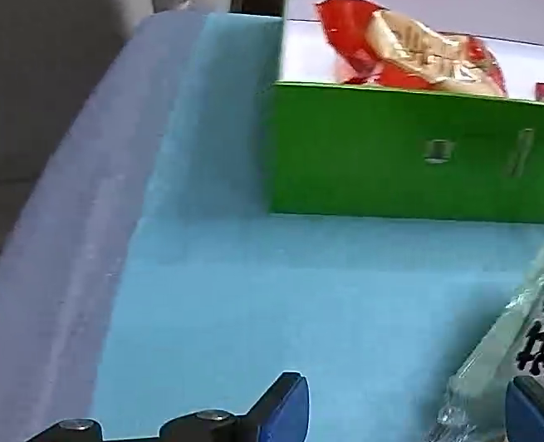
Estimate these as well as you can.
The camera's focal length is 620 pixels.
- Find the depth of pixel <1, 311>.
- 240 millimetres
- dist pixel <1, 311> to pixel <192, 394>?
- 91 millimetres
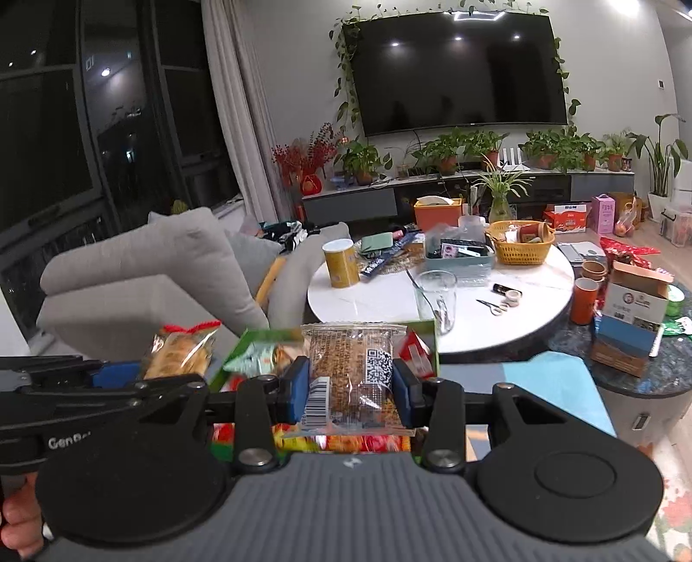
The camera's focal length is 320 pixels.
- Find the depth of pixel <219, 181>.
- 2059 millimetres
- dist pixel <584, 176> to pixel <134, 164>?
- 2867 millimetres
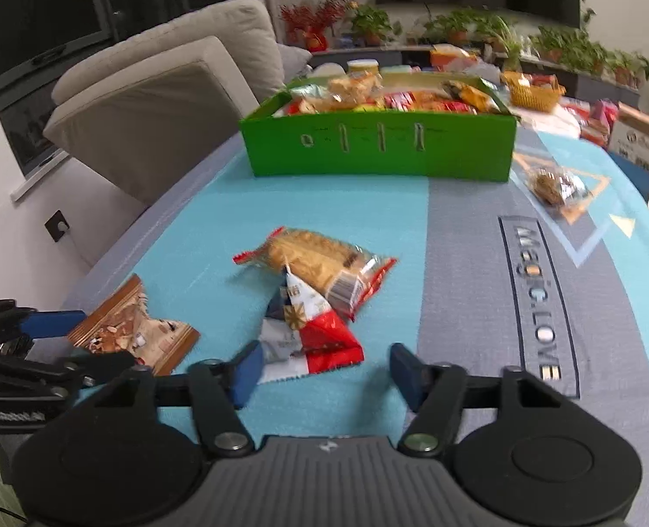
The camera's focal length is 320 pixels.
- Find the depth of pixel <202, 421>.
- 60 millimetres
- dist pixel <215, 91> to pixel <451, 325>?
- 494 millimetres
